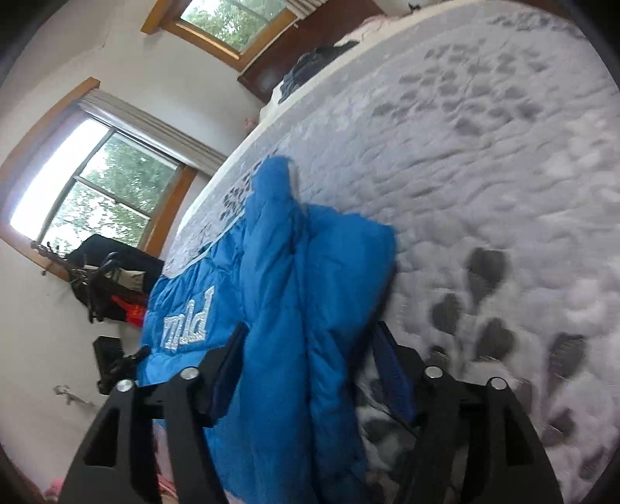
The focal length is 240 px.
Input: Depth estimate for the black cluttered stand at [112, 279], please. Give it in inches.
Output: 42 in.
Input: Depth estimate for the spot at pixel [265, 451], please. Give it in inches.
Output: 3 in.
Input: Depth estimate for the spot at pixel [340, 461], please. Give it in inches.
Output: 4 in.
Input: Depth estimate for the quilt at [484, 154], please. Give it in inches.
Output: 4 in.
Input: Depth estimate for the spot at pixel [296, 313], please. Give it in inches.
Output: 5 in.
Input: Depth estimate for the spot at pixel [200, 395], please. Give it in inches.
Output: 3 in.
